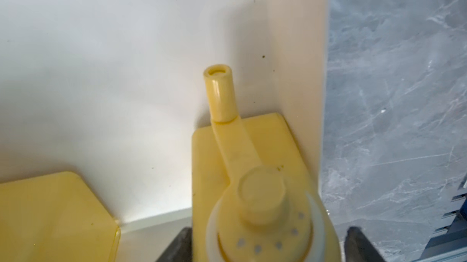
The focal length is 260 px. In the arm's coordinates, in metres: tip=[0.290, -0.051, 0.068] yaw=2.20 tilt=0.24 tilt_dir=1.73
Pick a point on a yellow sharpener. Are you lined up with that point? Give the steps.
Yellow sharpener: at (264, 242)
Where the gripper would land: (250, 135)
Gap right in the image ≈ -0.005 m (as if seen from straight overhead; perspective puts the point's pixel right of the landing spot)
Gap up in the image ≈ 0.030 m (as if seen from straight overhead; perspective puts the point's pixel below the landing spot)
Image right, in the arm's axes = (cos(yaw), sin(yaw)) = (cos(2.20), sin(2.20)) = (-0.589, 0.808)
Image up, in the arm's axes = (-sin(yaw), cos(yaw)) = (-0.808, -0.589)
Move = gap right × image right + gap up × image up = -0.005 × (-0.589, 0.808) + 0.030 × (-0.808, -0.589) = (-0.021, -0.022) m
Target = tip + move = (0.290, -0.051) + (-0.021, -0.022) = (0.269, -0.073) m
Distance to move = √((-0.021)² + (-0.022)²) = 0.030 m
Lined up (within 0.02 m)? 0.030 ≥ 0.02, so no
